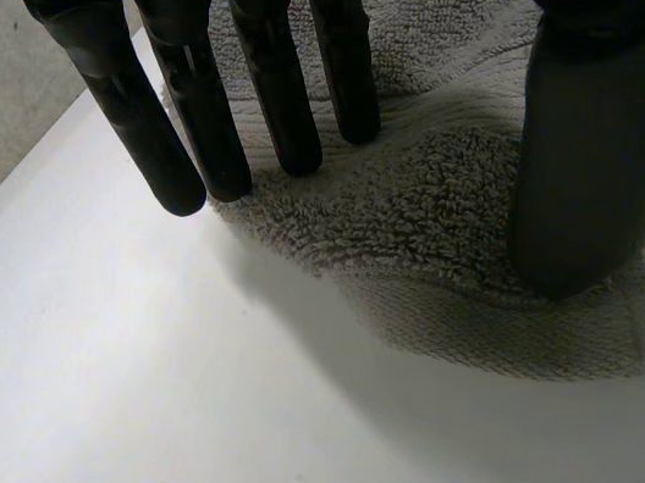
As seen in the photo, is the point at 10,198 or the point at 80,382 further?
the point at 10,198

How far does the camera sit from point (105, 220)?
287mm

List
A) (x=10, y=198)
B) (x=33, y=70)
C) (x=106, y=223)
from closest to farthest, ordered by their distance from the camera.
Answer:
(x=106, y=223)
(x=10, y=198)
(x=33, y=70)

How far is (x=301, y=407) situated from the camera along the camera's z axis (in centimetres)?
12.7

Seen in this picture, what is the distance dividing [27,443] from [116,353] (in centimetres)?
5.2

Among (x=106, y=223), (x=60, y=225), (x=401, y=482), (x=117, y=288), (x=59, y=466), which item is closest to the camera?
(x=401, y=482)

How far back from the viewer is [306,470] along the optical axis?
11.7cm

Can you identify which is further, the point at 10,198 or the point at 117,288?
the point at 10,198

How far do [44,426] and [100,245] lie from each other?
4.12 inches

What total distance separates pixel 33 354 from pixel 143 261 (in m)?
0.079

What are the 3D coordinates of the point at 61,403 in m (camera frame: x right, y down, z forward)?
(-0.105, 0.066, 0.195)

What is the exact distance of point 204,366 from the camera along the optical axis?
156mm

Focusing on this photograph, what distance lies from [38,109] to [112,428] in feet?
1.961

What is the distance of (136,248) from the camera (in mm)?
232

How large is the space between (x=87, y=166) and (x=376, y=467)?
357mm

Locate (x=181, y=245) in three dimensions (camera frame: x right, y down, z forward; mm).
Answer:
(-59, 2, 202)

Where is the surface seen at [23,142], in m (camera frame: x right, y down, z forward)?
(-0.390, -0.130, 0.633)

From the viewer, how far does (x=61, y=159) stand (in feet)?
1.518

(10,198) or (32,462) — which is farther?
(10,198)

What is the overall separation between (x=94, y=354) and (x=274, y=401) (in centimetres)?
10.6

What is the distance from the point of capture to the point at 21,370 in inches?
9.18

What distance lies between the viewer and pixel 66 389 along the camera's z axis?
7.82 inches

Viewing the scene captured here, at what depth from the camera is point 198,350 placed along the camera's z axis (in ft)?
0.530
